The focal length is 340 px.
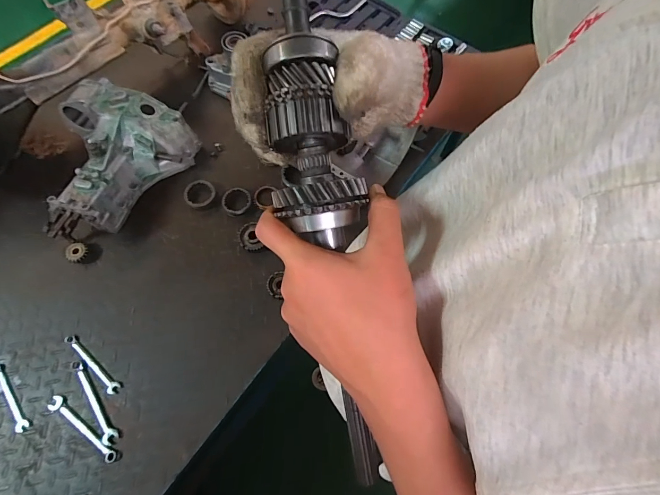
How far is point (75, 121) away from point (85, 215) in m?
0.274

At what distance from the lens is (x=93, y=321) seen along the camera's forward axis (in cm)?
69.7

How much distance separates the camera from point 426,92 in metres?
0.296

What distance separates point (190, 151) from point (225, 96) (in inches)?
8.15

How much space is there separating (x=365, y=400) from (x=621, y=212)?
0.161 metres

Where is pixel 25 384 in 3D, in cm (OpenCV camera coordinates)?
(-58.5, 26.4, 65.9)

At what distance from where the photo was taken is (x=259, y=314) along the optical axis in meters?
0.715

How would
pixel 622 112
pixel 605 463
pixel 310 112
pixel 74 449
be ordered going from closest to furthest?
1. pixel 605 463
2. pixel 622 112
3. pixel 310 112
4. pixel 74 449

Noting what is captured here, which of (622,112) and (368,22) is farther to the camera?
(368,22)

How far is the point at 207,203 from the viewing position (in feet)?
2.593

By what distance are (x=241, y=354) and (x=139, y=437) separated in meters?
0.227

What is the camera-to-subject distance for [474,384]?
182 mm

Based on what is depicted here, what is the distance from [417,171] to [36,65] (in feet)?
2.954

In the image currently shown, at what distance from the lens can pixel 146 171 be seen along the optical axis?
0.789 metres

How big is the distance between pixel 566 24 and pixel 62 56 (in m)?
0.975

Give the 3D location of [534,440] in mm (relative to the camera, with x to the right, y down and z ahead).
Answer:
(96, 90, 158)

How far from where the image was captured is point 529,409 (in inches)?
6.35

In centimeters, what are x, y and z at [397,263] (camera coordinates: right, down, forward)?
(4.2, 1.0, 20.9)

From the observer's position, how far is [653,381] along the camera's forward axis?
12.7 cm

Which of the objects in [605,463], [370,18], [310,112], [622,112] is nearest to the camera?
[605,463]

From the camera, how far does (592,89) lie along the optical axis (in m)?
0.179

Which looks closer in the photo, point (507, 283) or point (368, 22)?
point (507, 283)

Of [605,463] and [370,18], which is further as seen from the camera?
[370,18]
